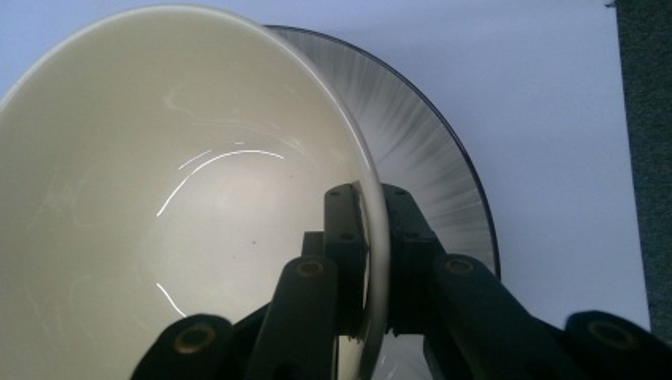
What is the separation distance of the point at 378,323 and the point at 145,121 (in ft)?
0.401

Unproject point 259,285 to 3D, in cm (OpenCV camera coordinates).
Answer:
(-3.3, 4.2, 14.9)

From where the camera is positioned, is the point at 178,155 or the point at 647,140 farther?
the point at 647,140

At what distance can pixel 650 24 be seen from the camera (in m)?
0.728

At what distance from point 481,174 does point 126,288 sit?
0.546 feet

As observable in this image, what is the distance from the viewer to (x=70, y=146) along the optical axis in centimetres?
13.2

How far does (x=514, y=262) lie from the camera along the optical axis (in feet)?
0.444

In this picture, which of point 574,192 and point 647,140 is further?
point 647,140

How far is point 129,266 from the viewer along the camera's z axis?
16.1 cm

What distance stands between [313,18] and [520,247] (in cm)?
13.6

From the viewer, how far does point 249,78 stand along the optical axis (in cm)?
10.9

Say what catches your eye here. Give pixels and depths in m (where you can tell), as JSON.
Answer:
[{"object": "cream bowl", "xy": [183, 197], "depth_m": 0.161}, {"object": "white plate", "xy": [442, 149]}]

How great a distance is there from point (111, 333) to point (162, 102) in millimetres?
103

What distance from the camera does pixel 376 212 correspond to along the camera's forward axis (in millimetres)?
77

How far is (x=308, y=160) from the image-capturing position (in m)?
0.140

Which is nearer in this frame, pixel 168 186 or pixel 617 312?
pixel 617 312

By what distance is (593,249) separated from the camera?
131 millimetres

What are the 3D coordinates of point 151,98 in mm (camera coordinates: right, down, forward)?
(-70, -34, 130)
